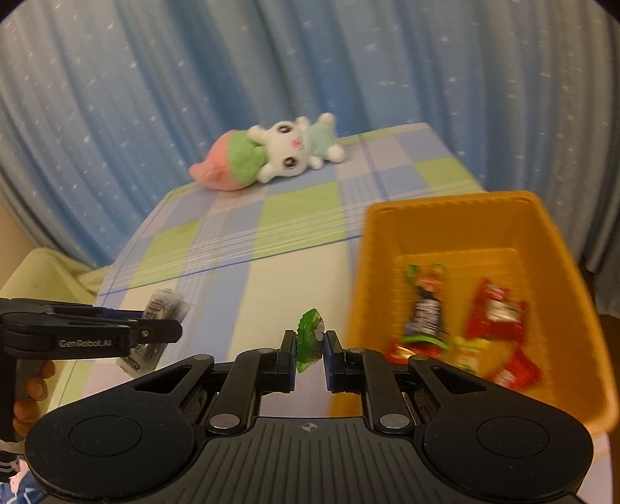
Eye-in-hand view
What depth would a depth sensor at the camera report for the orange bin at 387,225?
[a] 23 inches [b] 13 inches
[b]
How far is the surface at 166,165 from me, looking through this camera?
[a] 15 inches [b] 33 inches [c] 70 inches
[b]
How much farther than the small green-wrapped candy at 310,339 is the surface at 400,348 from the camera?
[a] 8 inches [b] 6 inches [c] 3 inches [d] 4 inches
[d]
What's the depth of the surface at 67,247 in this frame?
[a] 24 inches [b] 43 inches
[b]
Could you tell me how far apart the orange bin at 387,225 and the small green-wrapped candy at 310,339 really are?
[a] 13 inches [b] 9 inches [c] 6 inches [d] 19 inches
[b]
